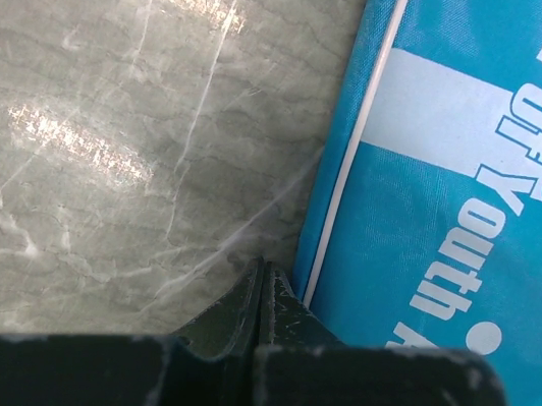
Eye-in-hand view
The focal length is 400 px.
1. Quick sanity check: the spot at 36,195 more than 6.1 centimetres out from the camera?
yes
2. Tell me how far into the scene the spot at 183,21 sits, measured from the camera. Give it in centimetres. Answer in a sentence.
The distance between the lens and the spot at 183,21 is 12.4 centimetres.
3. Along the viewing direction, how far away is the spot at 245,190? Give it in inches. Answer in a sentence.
The spot at 245,190 sits 5.6 inches from the camera.
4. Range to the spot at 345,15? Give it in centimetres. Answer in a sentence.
The spot at 345,15 lies at roughly 13.1 centimetres from the camera.
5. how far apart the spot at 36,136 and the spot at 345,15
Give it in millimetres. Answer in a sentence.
A string stretched from the spot at 36,136 to the spot at 345,15 would measure 106 millimetres.
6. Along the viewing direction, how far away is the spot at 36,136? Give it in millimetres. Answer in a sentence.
The spot at 36,136 lies at roughly 127 millimetres from the camera.
